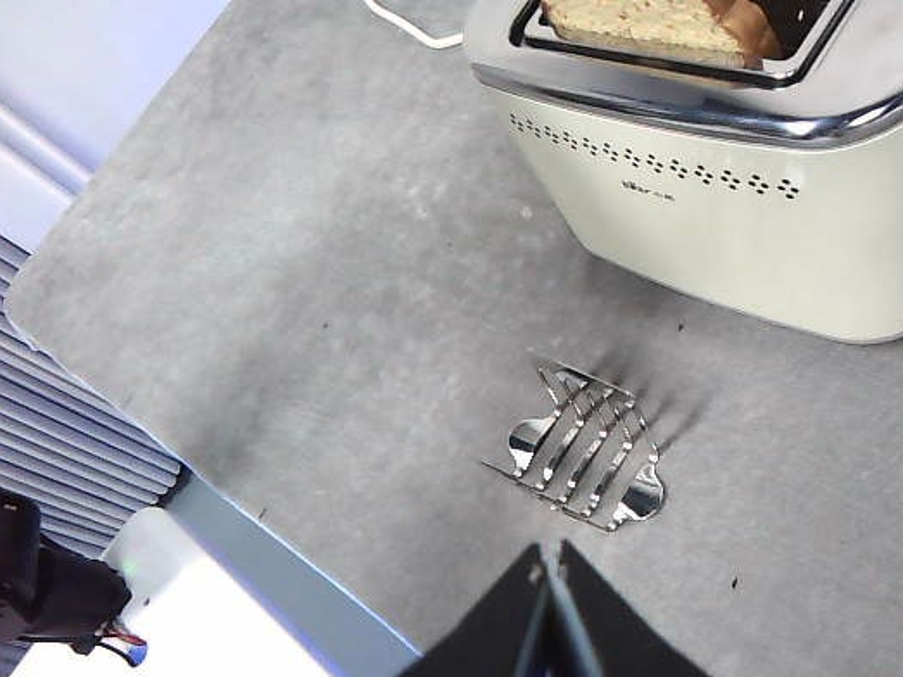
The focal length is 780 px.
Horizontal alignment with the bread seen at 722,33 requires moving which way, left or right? right
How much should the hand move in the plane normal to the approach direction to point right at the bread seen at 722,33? right by 6.8 cm, then up by 10.0 cm
